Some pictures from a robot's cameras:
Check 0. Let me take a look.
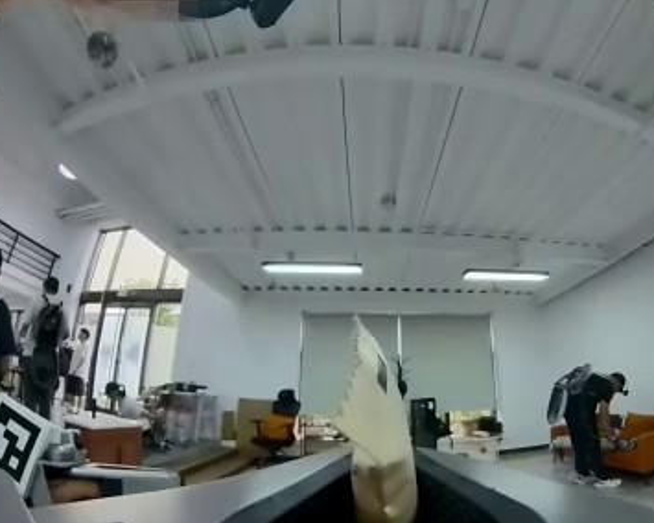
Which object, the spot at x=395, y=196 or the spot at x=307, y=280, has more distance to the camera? My answer is the spot at x=307, y=280.
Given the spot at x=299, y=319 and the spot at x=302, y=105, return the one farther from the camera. The spot at x=299, y=319 is the more distant one.
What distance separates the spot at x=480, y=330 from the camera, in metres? 4.44 m, roughly.
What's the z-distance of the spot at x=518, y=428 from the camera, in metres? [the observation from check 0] Somewhere near 3.41 m.
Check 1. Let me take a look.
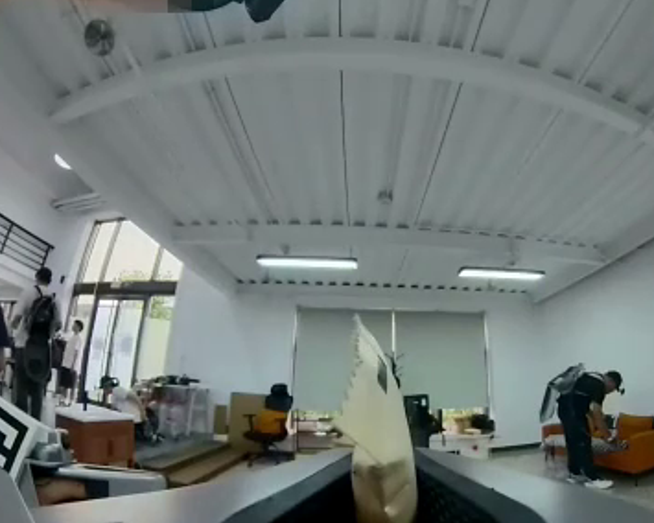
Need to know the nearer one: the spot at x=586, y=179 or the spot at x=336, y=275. I'd say the spot at x=586, y=179.
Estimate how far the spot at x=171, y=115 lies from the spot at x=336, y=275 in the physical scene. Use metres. Best guess: 3.17 m.
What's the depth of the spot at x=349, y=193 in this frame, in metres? Close to 2.70 m.
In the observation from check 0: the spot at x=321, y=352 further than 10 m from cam no
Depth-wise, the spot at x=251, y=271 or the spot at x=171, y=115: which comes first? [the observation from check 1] Pretty sure it's the spot at x=171, y=115.
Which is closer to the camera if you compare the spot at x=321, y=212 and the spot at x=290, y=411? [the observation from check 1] The spot at x=321, y=212 is closer to the camera.
